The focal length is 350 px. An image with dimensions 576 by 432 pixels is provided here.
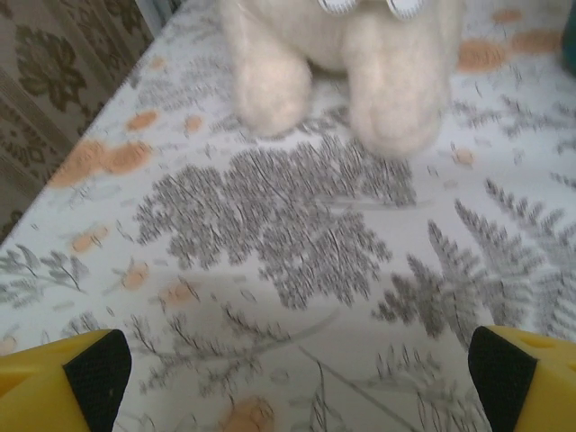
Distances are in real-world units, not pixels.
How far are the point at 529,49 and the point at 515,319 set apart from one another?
0.18 m

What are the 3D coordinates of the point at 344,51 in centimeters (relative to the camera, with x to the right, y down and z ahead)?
(2.7, -8.3, 17.6)

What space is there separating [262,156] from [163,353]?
0.12 metres

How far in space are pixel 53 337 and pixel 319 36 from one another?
0.20m

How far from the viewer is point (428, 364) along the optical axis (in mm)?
129

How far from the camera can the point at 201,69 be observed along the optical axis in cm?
29.0

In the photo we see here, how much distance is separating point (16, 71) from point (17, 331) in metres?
0.23

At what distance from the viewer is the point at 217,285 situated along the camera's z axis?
0.546 feet

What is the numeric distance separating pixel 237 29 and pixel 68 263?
159 millimetres

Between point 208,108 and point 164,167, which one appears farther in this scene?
point 208,108

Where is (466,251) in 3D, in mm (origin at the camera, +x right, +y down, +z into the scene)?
(76, 15, 152)

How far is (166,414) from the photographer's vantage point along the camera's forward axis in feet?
0.45

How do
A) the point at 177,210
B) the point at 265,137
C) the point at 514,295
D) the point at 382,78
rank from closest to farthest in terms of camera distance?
the point at 514,295
the point at 382,78
the point at 177,210
the point at 265,137

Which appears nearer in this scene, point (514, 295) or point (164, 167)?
point (514, 295)

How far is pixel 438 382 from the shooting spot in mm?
125

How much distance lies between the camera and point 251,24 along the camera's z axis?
18.2 cm

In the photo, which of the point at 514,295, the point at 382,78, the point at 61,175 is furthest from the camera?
the point at 61,175

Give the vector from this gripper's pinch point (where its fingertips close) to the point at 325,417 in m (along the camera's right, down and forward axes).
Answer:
(0.011, 0.038, 0.032)

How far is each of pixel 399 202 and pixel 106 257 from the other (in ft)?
0.52

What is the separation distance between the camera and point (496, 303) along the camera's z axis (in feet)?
0.45

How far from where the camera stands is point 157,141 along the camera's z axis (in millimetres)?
243

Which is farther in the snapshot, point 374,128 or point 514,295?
point 374,128

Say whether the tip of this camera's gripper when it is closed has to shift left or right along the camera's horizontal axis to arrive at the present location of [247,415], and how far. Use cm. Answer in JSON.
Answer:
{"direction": "left", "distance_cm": 1.8}

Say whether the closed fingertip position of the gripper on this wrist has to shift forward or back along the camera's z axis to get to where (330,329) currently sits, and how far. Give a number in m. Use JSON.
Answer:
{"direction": "forward", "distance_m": 0.050}

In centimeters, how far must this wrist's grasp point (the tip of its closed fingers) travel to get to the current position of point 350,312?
5.8

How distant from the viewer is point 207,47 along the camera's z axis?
0.31 m

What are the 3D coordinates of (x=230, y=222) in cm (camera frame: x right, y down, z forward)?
(-3.2, 0.3, 18.7)
